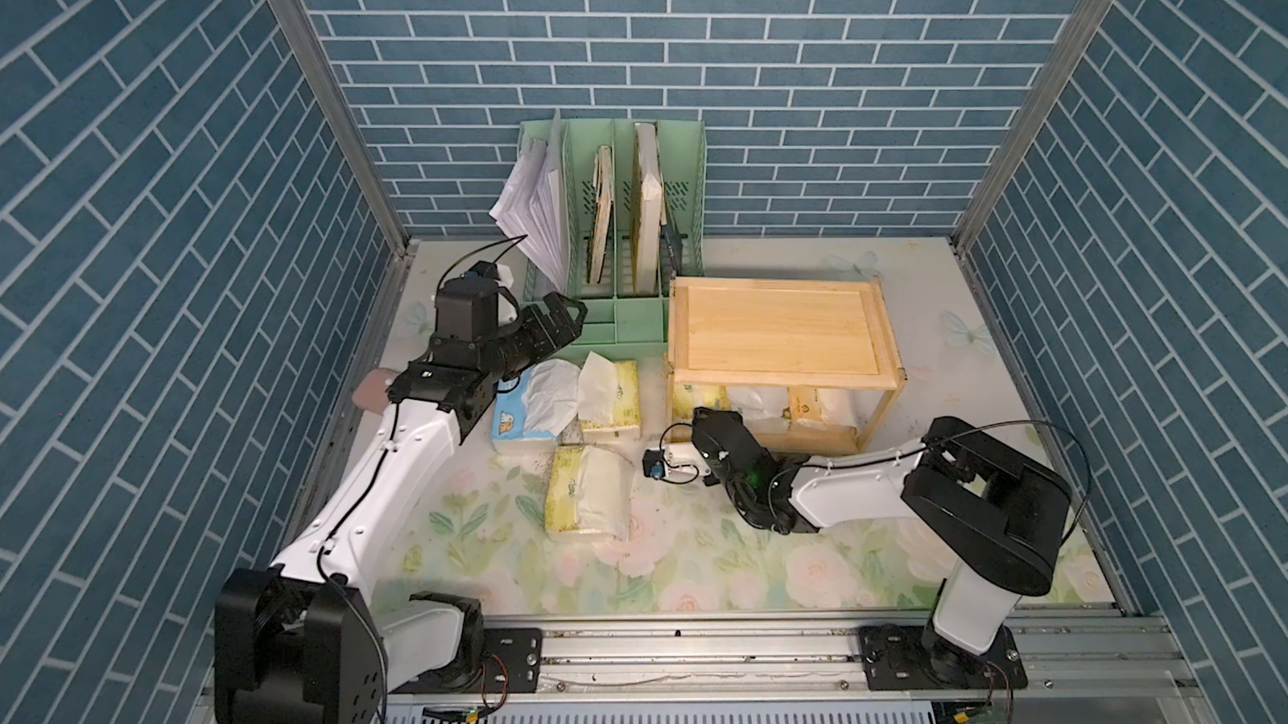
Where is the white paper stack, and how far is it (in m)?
(530, 205), 0.923 m
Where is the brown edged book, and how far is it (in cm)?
(604, 205), 101.1 cm
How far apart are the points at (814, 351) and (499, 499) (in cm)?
51.2
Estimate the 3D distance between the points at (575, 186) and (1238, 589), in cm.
110.1
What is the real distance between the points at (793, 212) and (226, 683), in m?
1.093
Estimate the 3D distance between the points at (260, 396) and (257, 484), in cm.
12.3
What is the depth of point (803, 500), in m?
0.642
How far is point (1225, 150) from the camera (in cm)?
69.9
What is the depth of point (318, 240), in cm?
99.3
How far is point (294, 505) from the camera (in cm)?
92.4
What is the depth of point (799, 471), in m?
0.680
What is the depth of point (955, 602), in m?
0.600
